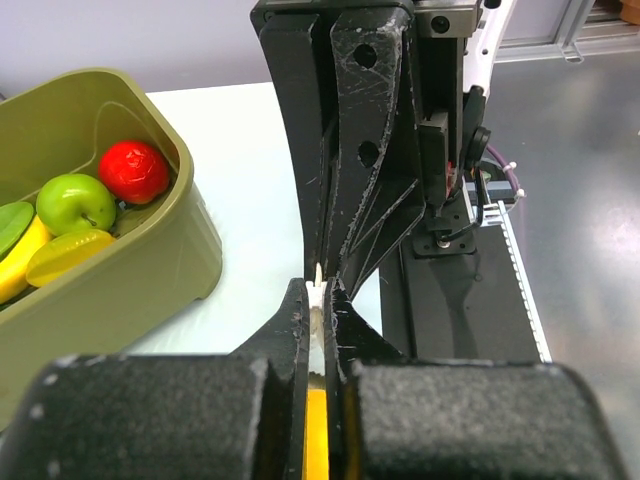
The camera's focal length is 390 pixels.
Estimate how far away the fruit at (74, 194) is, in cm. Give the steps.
Actual span ≈ 6.6 cm
Opposite edges: (72, 174), (78, 230)
Apparent span = √((78 − 72)² + (230 − 174)²) = 56 px
Distance from the camera = focal length × actual span ÷ apparent span = 390 × 6.6 ÷ 56 = 46.0 cm
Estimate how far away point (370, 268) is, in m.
0.174
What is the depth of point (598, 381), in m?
0.357
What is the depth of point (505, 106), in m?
0.576
